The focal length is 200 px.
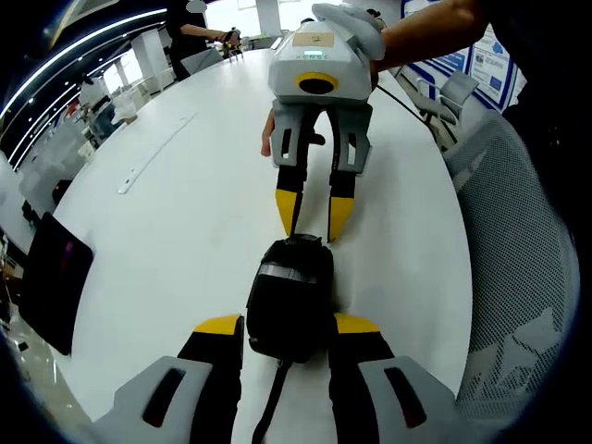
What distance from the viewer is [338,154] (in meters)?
0.163

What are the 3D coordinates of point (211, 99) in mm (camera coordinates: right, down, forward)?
(-254, -404, 490)

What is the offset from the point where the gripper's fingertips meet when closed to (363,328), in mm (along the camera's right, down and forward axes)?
(36, -2, -23)

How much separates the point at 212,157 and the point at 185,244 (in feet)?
0.546

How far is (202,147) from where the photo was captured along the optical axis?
0.328 m

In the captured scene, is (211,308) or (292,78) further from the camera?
(211,308)

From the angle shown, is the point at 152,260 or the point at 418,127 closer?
the point at 152,260

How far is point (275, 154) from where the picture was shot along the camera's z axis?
172 millimetres

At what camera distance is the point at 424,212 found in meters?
0.220

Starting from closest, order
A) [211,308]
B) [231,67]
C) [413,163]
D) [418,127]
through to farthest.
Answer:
[211,308] → [413,163] → [418,127] → [231,67]

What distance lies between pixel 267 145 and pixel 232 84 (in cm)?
60.5

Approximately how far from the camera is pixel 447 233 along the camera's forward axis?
20.0 cm

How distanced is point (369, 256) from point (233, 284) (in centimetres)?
14.6

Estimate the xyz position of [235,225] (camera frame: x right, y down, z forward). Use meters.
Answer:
(-0.067, -0.001, 0.227)

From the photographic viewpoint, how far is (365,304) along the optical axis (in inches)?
6.70

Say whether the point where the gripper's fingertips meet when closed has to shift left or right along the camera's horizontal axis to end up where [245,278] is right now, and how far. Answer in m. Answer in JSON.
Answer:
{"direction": "left", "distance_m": 0.050}

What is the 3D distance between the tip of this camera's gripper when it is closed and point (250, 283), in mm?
87

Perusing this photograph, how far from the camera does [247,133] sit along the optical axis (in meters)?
0.336

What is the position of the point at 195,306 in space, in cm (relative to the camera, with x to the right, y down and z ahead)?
(-10.1, 8.5, 17.7)

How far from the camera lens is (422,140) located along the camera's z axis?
12.19 inches

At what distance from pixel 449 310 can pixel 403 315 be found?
0.214 feet

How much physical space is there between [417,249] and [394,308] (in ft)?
0.254

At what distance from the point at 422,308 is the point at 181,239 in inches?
11.56

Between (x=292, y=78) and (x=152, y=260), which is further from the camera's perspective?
(x=152, y=260)

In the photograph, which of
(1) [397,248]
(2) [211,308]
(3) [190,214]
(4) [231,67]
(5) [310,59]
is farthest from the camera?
(4) [231,67]

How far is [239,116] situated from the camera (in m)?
0.386

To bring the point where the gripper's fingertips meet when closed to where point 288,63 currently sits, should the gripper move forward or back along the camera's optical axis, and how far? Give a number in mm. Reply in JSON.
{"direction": "back", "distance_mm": 34}
